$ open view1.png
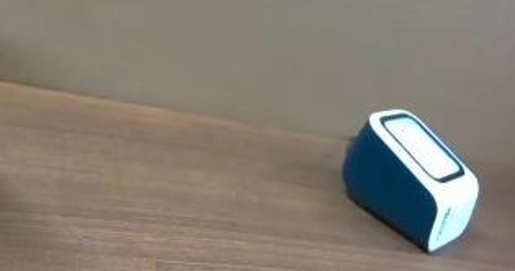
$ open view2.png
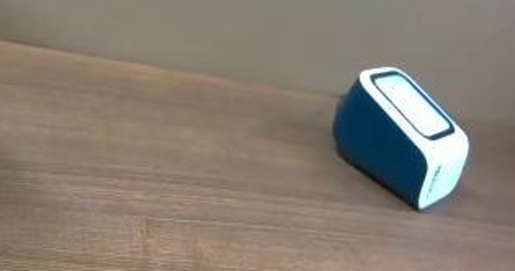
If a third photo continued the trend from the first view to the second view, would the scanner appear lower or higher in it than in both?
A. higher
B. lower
A
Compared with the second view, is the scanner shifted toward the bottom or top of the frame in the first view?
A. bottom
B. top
A
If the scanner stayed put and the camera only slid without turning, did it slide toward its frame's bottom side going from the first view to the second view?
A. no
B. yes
B
